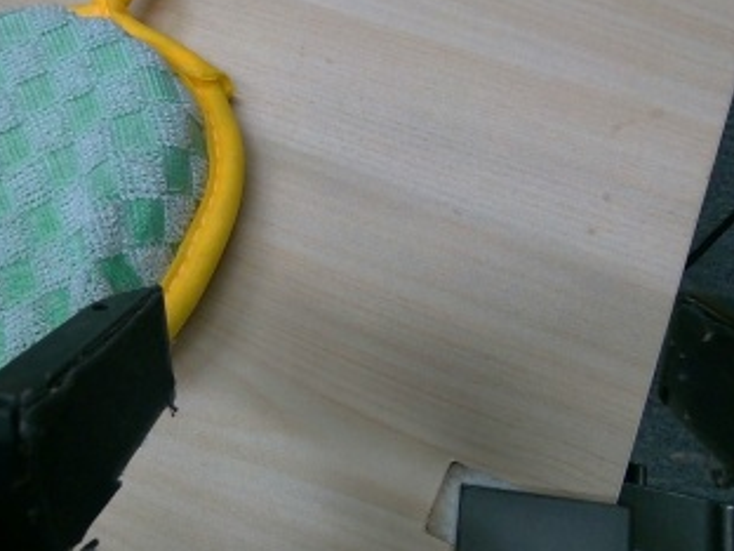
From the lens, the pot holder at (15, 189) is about 13.2 cm away.
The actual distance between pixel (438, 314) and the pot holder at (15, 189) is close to 11.8 cm.
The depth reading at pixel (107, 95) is 13.5 cm.
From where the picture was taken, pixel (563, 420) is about 14.1 cm away.
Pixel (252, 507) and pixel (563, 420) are 8.9 cm apart.
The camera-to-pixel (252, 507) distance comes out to 14.2 cm.
